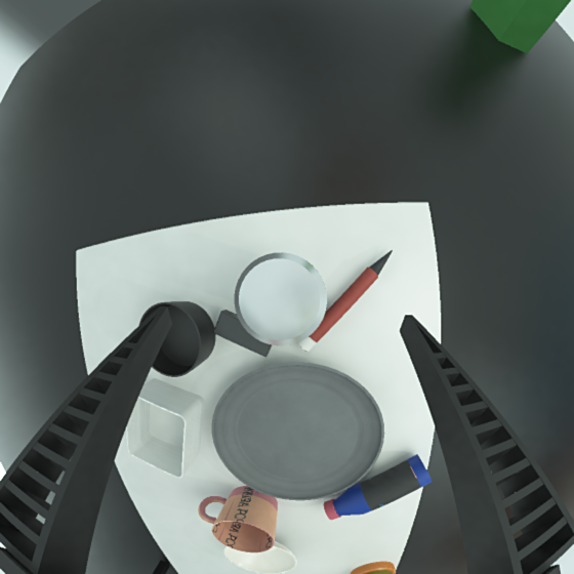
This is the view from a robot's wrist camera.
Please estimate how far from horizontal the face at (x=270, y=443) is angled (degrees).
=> 0
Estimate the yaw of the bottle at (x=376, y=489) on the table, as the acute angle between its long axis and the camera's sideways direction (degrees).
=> 30
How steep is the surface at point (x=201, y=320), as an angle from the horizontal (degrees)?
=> 89
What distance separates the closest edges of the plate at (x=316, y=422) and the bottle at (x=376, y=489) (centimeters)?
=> 0.4
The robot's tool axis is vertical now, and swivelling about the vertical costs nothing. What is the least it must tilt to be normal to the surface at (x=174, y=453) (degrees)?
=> 89
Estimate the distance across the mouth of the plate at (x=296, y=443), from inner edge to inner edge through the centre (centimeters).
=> 19.6
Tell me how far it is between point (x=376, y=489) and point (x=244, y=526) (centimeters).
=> 20.0
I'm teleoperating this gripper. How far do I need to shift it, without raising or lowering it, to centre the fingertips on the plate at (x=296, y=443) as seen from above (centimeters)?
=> 16.4
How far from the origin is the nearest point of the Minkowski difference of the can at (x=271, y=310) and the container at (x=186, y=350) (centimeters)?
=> 7.1
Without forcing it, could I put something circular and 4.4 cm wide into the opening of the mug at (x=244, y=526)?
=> Yes.
